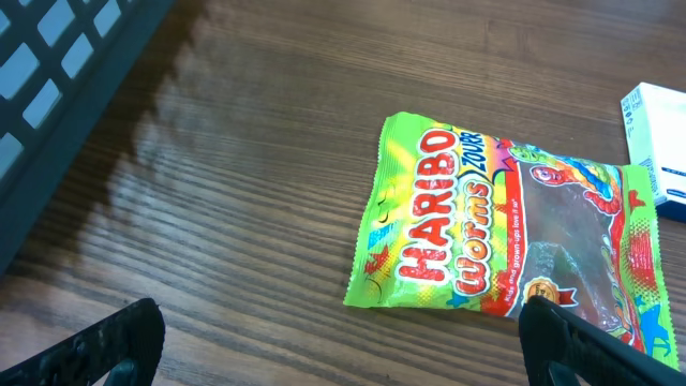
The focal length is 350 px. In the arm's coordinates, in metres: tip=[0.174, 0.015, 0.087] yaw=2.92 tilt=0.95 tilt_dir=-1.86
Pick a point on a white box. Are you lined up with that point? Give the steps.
White box: at (654, 105)
Going straight down, the gripper lands at: (325, 346)
Gap right in the image ≈ 0.241 m
Gap up in the image ≈ 0.165 m
Image right, in the arm's axes = (cos(yaw), sin(yaw)) = (cos(2.92), sin(2.92)) = (-0.976, 0.220)
Image up, in the arm's axes = (-sin(yaw), cos(yaw)) = (-0.220, -0.976)
Move = gap right × image right + gap up × image up = 0.241 × (-0.976, 0.220) + 0.165 × (-0.220, -0.976) = (-0.272, -0.108) m
Target = tip + move = (0.174, 0.015) + (-0.272, -0.108) = (-0.098, -0.093) m
Distance to move = √((-0.272)² + (-0.108)²) = 0.293 m
Lined up (within 0.02 m)? 0.293 ≥ 0.02, so no
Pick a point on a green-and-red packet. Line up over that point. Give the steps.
Green-and-red packet: at (504, 223)
Going straight down, the gripper lands at: (325, 346)
Gap right in the image ≈ 0.092 m
Gap up in the image ≈ 0.058 m
Image right, in the arm's axes = (cos(yaw), sin(yaw)) = (cos(2.92), sin(2.92)) = (-0.976, 0.220)
Image up, in the arm's axes = (-sin(yaw), cos(yaw)) = (-0.220, -0.976)
Move = gap right × image right + gap up × image up = 0.092 × (-0.976, 0.220) + 0.058 × (-0.220, -0.976) = (-0.103, -0.036) m
Target = tip + move = (0.174, 0.015) + (-0.103, -0.036) = (0.071, -0.021) m
Distance to move = √((-0.103)² + (-0.036)²) = 0.109 m
Lined up to begin with (within 0.02 m)? 0.109 ≥ 0.02, so no
